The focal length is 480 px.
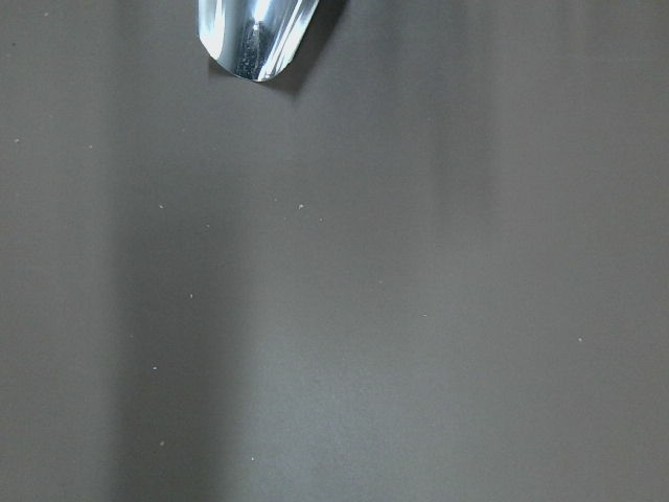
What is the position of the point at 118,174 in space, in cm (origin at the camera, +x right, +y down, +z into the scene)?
(-16.0, -5.5, 35.6)

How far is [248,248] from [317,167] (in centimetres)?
7.8

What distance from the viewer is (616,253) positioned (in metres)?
0.354

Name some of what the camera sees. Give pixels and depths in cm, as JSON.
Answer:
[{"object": "metal scoop", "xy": [256, 36], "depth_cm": 33.8}]

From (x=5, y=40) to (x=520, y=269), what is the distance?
1.366 ft

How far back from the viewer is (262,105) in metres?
0.355

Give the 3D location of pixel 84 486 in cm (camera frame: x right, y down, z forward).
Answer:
(-18.7, 17.6, 35.7)

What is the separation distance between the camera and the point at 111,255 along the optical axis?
0.356 m

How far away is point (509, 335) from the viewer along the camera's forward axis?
355 mm

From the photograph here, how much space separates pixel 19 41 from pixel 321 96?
22.8 centimetres

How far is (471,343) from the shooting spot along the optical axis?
35.5 centimetres

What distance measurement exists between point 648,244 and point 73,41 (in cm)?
44.9

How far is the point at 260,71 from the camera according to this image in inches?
13.61

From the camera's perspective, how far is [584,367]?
35.5 centimetres

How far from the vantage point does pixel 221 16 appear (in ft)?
1.102
